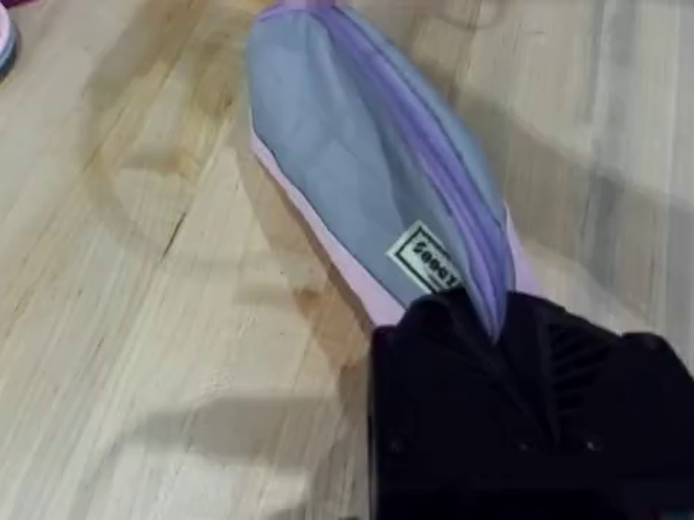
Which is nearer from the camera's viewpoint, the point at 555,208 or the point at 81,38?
the point at 555,208

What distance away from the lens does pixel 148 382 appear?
0.27 m

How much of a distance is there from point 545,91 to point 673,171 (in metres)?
0.10

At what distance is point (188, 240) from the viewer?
0.987 feet

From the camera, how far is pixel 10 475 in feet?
0.82

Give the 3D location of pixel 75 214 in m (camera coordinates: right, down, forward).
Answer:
(-0.154, -0.026, 0.303)

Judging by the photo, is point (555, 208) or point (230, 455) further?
point (555, 208)

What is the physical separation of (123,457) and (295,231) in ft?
0.48

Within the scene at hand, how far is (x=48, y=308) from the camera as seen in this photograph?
282 mm

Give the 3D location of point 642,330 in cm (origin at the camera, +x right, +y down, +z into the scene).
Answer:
(16.8, 4.0, 29.6)

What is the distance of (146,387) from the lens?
0.885 ft

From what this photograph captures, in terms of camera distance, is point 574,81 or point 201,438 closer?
point 201,438

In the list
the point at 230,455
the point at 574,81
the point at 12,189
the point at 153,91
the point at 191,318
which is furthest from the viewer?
the point at 574,81

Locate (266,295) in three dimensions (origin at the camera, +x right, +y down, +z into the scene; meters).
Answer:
(-0.044, 0.020, 0.291)

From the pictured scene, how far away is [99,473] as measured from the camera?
0.25 meters

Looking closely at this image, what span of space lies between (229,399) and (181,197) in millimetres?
121

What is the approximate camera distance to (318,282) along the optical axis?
296 millimetres

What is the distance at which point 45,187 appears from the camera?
30.9 centimetres

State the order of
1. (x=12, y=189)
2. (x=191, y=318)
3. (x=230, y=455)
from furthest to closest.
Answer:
(x=12, y=189), (x=191, y=318), (x=230, y=455)

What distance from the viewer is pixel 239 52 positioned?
13.90 inches

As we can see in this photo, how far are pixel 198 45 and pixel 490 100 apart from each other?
19.8 centimetres

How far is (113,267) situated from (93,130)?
3.64 inches

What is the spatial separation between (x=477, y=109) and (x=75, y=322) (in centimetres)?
27.4
